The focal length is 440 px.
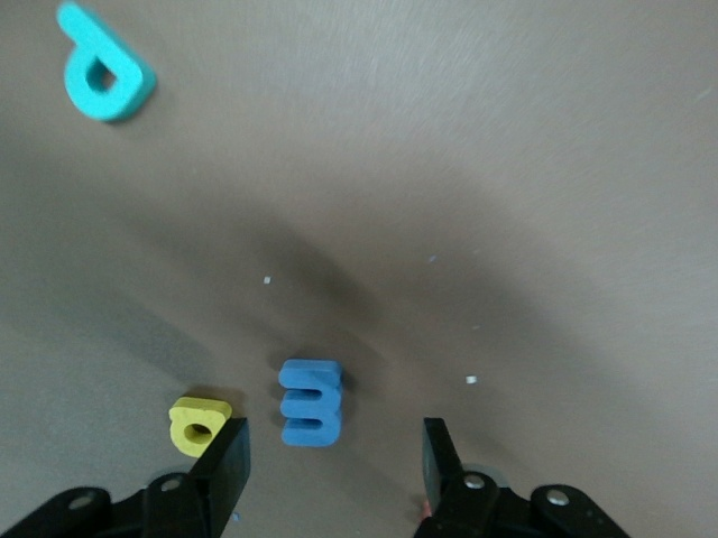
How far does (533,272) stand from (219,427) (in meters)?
0.14

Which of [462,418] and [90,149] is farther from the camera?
[462,418]

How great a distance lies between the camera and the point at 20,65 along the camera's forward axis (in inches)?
5.75

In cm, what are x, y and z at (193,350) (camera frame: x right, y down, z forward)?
(-6.8, 3.1, 17.5)

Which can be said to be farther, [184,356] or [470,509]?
[184,356]

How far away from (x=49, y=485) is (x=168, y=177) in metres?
0.16

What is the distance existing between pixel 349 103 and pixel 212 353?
0.11 metres

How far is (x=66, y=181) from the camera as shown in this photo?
0.515 feet

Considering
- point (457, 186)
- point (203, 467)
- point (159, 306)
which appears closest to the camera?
point (203, 467)

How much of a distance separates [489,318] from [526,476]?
76mm

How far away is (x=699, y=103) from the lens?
13.6 cm

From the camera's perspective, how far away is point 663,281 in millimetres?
154

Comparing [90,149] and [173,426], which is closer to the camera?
[90,149]

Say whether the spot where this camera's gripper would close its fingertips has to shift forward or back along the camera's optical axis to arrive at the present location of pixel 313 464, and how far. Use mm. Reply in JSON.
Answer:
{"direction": "forward", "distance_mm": 24}

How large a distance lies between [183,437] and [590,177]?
7.31 inches

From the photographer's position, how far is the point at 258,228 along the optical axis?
15.8 cm

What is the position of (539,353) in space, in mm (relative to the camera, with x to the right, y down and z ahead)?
(68, 31, 166)

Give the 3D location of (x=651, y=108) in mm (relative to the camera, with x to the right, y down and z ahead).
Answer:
(92, -53, 137)

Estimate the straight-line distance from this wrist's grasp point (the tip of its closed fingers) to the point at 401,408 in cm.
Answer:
3.0

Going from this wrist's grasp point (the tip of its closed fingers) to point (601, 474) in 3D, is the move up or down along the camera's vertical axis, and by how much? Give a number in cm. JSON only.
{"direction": "down", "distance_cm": 2.2}

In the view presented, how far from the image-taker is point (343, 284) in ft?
0.53

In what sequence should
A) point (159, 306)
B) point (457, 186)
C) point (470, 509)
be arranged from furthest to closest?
point (159, 306), point (457, 186), point (470, 509)

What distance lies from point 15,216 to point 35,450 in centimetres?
10.8

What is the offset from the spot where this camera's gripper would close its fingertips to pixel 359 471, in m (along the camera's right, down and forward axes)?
(0.009, 0.024, 0.024)

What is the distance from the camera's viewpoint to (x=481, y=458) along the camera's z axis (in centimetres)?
18.2

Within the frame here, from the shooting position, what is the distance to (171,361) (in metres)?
0.18

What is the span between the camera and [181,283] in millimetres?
166
